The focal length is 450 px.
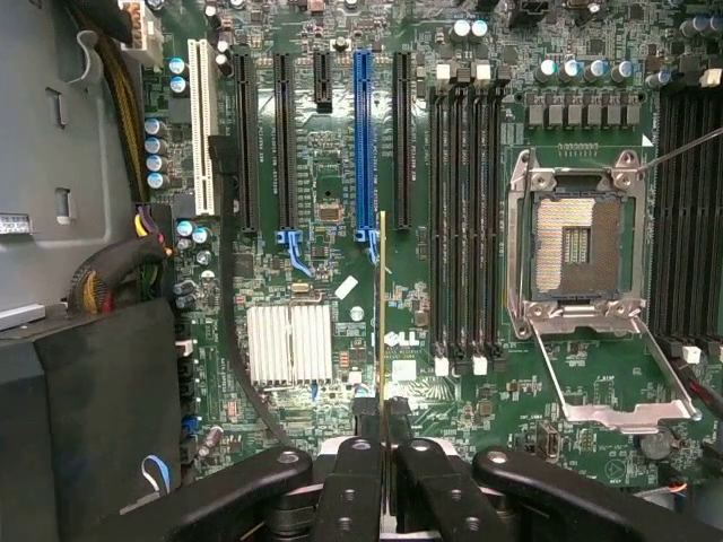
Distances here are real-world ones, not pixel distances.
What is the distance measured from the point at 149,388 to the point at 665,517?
0.607ft

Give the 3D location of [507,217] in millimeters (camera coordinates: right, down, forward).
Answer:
(80, -32, 242)

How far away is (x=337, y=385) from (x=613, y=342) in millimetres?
160

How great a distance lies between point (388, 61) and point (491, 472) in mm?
208

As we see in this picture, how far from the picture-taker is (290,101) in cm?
23.1

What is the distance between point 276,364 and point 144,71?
0.169 m

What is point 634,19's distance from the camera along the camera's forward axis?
23.4cm

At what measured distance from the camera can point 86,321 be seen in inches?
6.12

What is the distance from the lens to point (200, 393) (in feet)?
0.820

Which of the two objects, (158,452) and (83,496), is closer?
(83,496)

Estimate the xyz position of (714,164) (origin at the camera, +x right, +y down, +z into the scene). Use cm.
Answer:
(19.3, -6.1, 24.0)

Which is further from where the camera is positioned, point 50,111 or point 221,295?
point 221,295

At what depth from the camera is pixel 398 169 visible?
23.3 centimetres

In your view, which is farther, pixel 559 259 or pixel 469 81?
pixel 559 259

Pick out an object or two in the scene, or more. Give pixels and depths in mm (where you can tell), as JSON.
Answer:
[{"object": "processor socket", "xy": [582, 242], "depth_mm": 244}, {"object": "ram", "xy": [383, 317]}, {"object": "ribbed silver heatsink", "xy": [292, 342], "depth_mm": 240}]

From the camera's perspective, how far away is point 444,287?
0.243 meters

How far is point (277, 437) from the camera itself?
0.242 meters

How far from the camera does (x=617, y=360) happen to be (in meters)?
0.253
